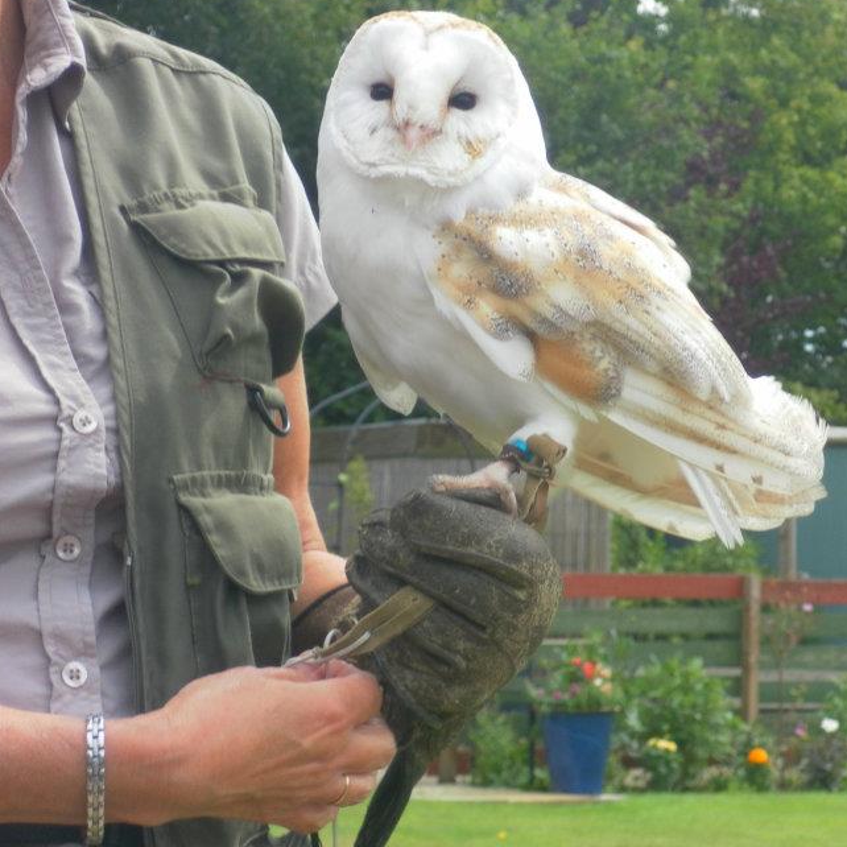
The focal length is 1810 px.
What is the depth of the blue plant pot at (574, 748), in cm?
750.4
